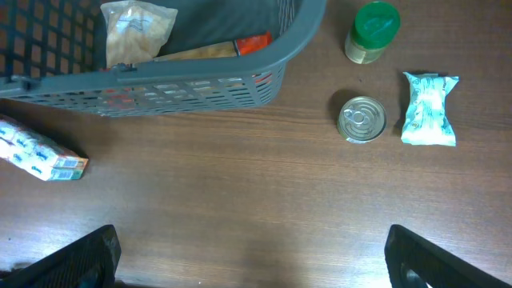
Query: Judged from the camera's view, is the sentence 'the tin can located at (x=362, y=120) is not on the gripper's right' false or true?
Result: false
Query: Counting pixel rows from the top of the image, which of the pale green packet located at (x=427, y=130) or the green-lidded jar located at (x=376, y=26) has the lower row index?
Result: the green-lidded jar
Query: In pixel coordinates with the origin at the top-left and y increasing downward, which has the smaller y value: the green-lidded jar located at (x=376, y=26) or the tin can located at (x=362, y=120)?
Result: the green-lidded jar
